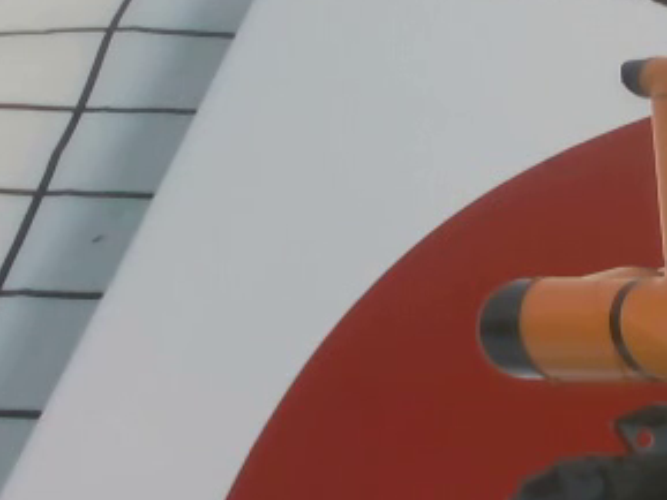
Pick the farther one: the spot at pixel (268,422) or the spot at pixel (308,47). -> the spot at pixel (308,47)
Pick the farther one: the spot at pixel (125,77) or the spot at pixel (495,344). -> the spot at pixel (125,77)
Pick the farther one: the spot at pixel (28,337) or the spot at pixel (206,487). -> the spot at pixel (28,337)
Let me know whether the spot at pixel (580,21) is farther from the camera than 10 centimeters. Return a boolean. -> true
